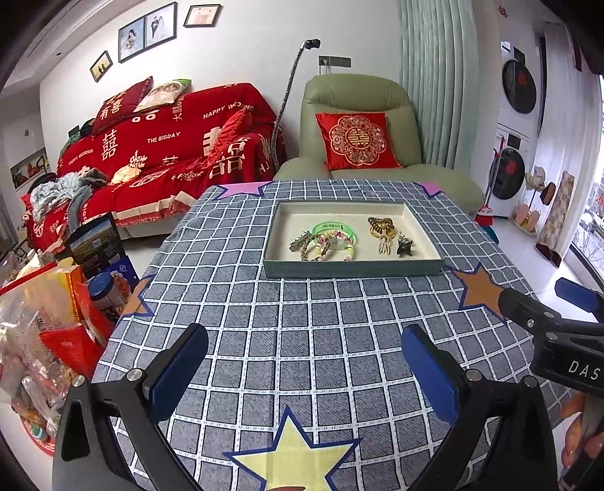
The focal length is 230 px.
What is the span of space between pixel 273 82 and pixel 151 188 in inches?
48.72

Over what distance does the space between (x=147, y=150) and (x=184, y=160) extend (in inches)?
16.35

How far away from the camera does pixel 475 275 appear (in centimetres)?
34.6

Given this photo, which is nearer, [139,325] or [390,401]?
[390,401]

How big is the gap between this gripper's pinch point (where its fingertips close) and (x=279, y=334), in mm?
165

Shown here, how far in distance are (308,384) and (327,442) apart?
7.0cm

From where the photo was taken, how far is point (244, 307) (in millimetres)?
315

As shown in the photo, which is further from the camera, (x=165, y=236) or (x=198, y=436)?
(x=165, y=236)

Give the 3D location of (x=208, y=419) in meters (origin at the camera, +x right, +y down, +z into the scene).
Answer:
(-0.101, 0.169, 0.188)

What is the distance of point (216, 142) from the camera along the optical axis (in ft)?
3.690

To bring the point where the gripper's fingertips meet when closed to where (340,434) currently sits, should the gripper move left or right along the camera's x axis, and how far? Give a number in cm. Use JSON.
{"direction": "right", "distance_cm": 3.6}

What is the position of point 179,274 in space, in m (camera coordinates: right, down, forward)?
(-0.222, 0.027, 0.369)

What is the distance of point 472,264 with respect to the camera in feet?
1.217

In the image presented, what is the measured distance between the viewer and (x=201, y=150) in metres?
1.428

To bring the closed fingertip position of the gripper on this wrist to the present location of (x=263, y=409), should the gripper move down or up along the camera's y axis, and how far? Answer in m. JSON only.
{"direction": "down", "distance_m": 0.122}

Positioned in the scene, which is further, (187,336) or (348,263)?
(348,263)

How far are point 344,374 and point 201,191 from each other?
1116mm

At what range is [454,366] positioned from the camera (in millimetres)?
67

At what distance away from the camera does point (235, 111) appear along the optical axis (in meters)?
1.365

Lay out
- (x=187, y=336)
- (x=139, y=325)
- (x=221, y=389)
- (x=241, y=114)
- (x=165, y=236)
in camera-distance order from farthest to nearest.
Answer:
(x=165, y=236) > (x=241, y=114) > (x=139, y=325) > (x=221, y=389) > (x=187, y=336)

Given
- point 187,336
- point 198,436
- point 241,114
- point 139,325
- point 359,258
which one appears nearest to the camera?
point 187,336

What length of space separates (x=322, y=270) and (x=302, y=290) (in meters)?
0.042

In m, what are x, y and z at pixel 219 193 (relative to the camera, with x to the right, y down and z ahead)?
(-0.257, -0.197, 0.652)

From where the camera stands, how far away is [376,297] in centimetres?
32.3

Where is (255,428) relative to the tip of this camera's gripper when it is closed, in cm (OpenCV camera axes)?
(-4.9, 13.6, 5.4)

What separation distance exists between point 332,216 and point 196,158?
4.622ft

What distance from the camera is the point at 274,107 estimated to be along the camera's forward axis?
5.185 ft
